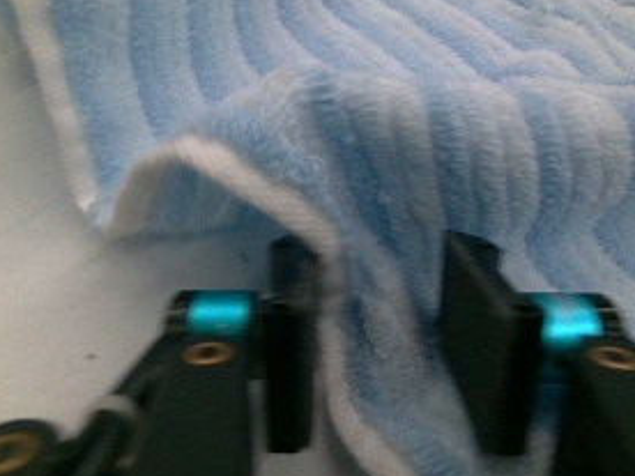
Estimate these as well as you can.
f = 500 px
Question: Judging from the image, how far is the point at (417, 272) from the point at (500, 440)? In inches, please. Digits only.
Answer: 1.4

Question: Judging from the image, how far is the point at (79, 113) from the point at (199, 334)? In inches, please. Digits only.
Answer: 2.7

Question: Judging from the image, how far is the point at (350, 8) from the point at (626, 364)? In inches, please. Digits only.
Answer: 5.5

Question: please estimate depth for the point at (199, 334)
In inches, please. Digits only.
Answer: 2.9

